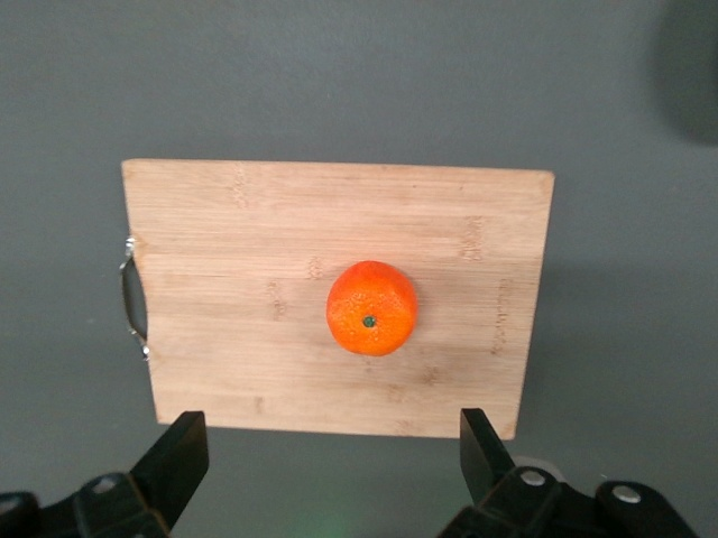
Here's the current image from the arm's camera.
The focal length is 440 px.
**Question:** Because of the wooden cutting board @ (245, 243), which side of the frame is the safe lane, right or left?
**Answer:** right

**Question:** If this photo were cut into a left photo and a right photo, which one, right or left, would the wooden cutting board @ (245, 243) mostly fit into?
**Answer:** left

